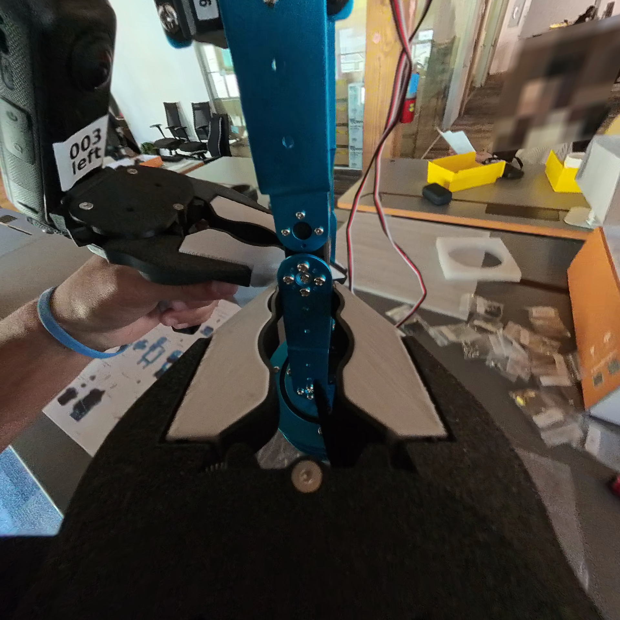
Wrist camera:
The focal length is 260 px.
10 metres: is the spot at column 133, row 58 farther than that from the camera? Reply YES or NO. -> NO
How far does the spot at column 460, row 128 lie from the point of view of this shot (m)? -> 4.86 metres
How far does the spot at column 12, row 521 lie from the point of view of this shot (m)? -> 1.22 metres
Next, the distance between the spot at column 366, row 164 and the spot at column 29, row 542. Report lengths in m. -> 2.92 metres
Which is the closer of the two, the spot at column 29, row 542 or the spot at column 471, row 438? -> The spot at column 471, row 438
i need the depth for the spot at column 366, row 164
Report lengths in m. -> 2.53 metres
